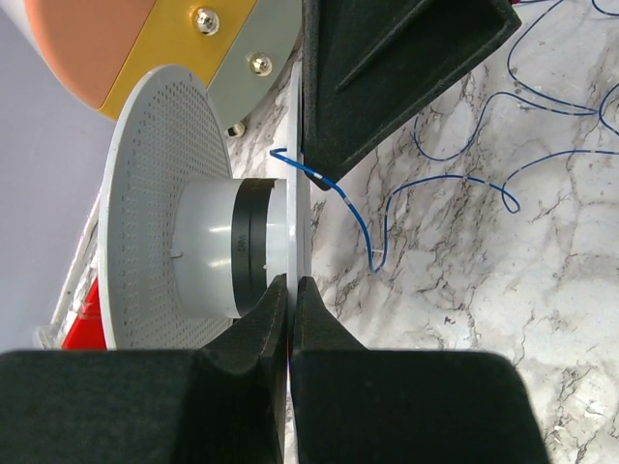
Check: the spot at pixel (130,126) nearer than 6 cm to camera? Return a boolean.
Answer:
False
Camera distance of the spot at pixel (446,178) (centimeters)?
Answer:
34.7 cm.
Give the depth of the spot at pixel (105,146) relative to the camera. (Unit: centimeters)
Answer:
57.9 cm.
Which is closest to the camera between the spot at pixel (251,205) and the spot at pixel (218,23)?
Answer:
The spot at pixel (251,205).
At what distance from the camera does the spot at pixel (539,216) appear (centimeters)?
Answer:
31.0 cm.
Depth to the spot at pixel (533,275), please. (Unit: centimeters)
Answer:
31.0 cm.
